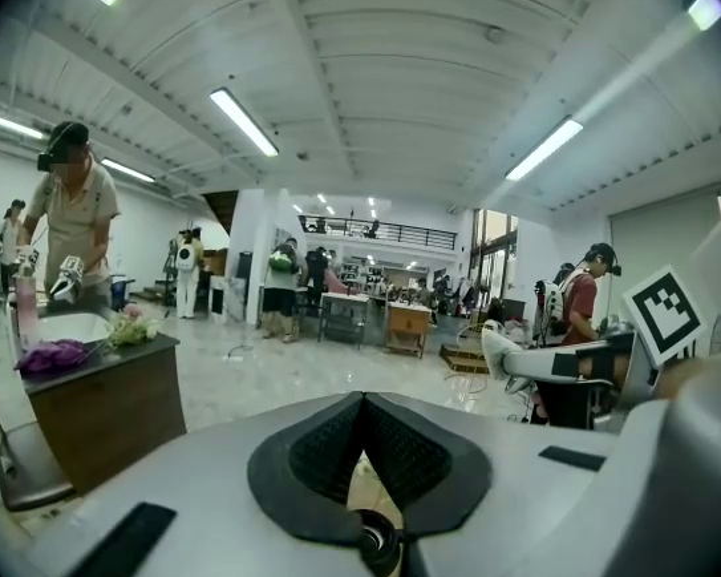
**Compute the depth of the spot at 481,165 in camera coordinates. Use m. Format: JSON**
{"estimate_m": 2.25}

**Report the depth value at the spot at 174,309. Use m. Format: JSON**
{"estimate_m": 2.97}

**How far is the spot at 271,173 from me, looking through this camera? Use m. Format: JSON**
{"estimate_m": 3.25}

**Depth reading at the spot at 460,182? Use m. Format: JSON**
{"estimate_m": 2.86}

**What's the range from the camera to the spot at 337,133? Use m. Format: JSON**
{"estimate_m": 1.99}

